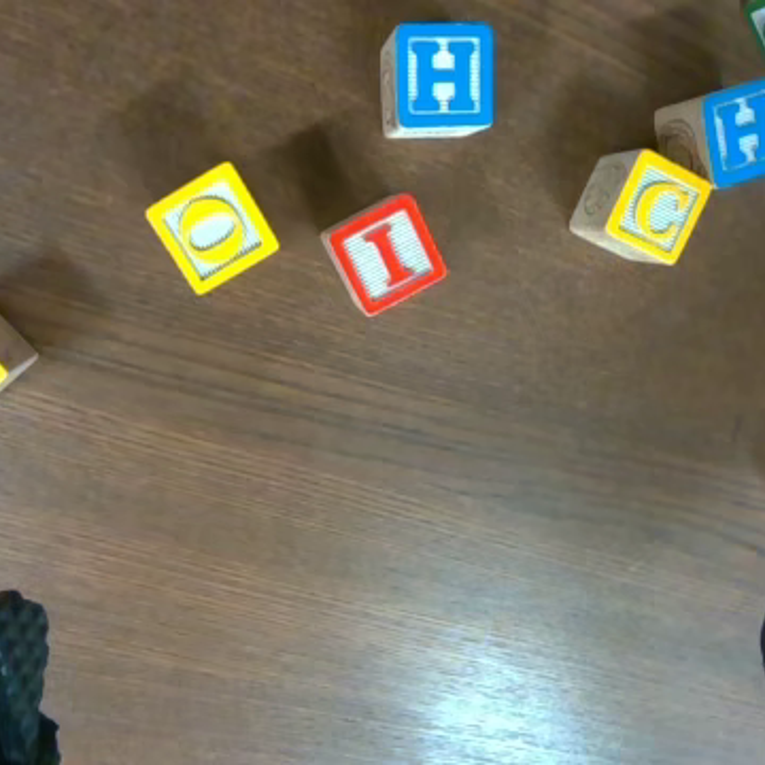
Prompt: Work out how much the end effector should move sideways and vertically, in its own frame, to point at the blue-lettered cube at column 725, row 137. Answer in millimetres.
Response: Right by 115 millimetres / up by 45 millimetres.

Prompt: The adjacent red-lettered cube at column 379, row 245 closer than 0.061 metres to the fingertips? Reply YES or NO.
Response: NO.

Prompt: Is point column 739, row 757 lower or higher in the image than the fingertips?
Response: Lower.

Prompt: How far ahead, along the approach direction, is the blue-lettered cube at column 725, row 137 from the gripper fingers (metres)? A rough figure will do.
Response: Roughly 0.17 metres.

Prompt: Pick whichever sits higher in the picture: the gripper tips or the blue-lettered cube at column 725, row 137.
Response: The blue-lettered cube at column 725, row 137.

